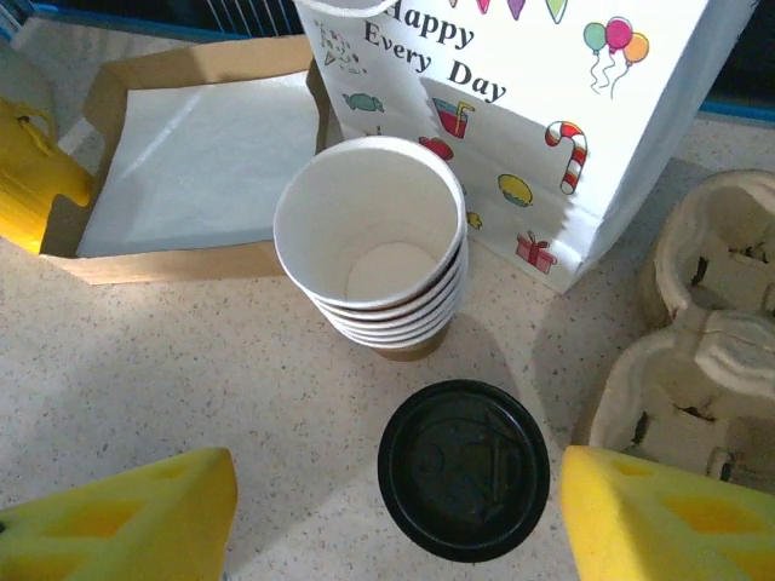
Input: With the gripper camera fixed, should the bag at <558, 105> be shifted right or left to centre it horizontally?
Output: left
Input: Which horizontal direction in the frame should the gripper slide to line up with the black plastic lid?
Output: right
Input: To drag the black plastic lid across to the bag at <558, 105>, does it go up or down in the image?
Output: up
